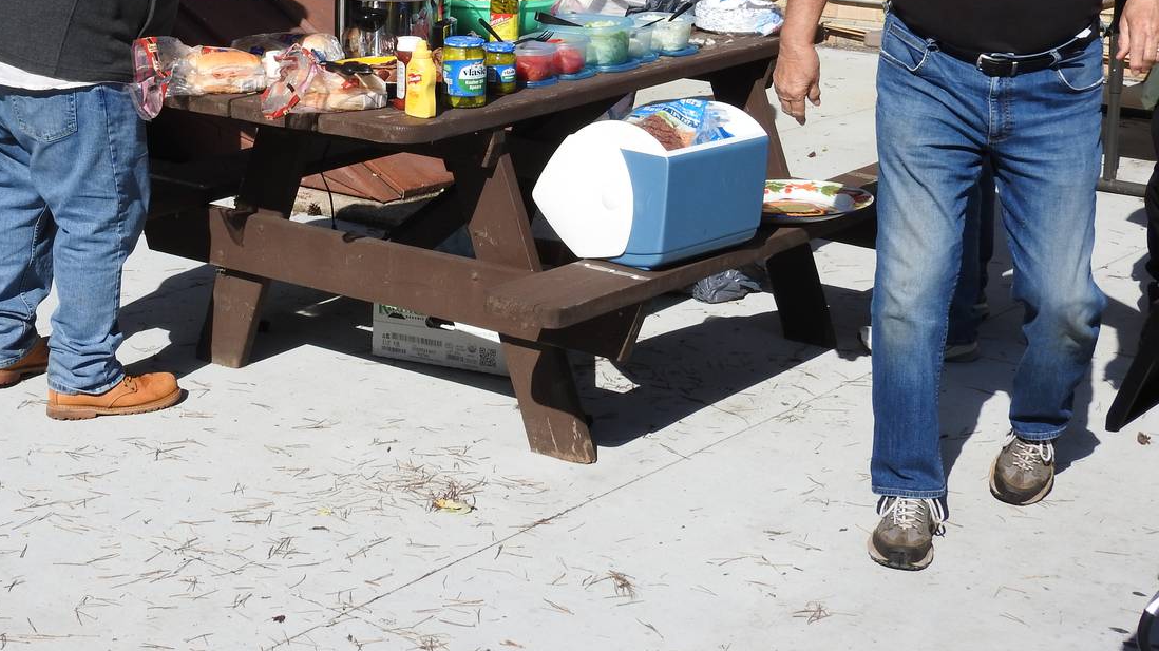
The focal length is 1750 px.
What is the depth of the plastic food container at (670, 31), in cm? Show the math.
Endpoints: (650, 30), (692, 30)
True size ~ 12.3 cm
Apparent size = 692 - 650 = 42 px
Distance from the camera = focal length * true size / apparent size = 1750 * 12.3 / 42 = 512.5 cm
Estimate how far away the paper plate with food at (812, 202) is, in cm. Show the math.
Endpoints: (763, 199), (874, 199)
True size ~ 32.6 cm
Apparent size = 874 - 763 = 111 px
Distance from the camera = focal length * true size / apparent size = 1750 * 32.6 / 111 = 514.0 cm
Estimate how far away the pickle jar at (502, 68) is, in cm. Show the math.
Endpoints: (499, 41), (503, 95)
True size ~ 14.2 cm
Apparent size = sqrt((503 - 499)**2 + (95 - 41)**2) = 54 px
Distance from the camera = focal length * true size / apparent size = 1750 * 14.2 / 54 = 460.2 cm
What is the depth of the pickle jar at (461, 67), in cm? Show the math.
Endpoints: (463, 35), (463, 108)
True size ~ 18.5 cm
Apparent size = 108 - 35 = 73 px
Distance from the camera = focal length * true size / apparent size = 1750 * 18.5 / 73 = 443.5 cm
